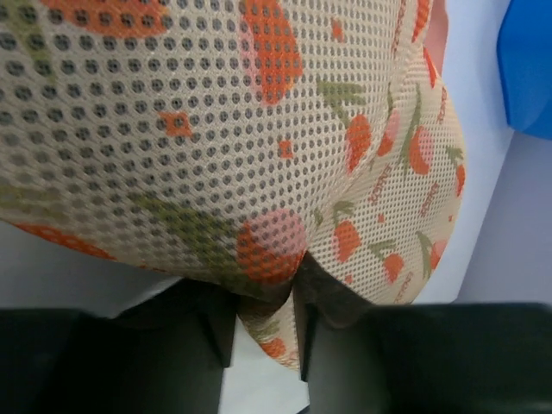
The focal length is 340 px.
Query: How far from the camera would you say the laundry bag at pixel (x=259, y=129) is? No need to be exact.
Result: Roughly 0.08 metres.
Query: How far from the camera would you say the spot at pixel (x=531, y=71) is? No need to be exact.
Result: Roughly 0.37 metres.
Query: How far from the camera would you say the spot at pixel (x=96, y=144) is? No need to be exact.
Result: Roughly 0.06 metres.
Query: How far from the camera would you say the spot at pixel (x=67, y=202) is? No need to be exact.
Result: Roughly 0.07 metres.
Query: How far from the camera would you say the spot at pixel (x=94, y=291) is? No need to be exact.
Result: Roughly 0.12 metres.
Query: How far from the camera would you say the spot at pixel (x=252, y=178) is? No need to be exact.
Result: Roughly 0.08 metres.
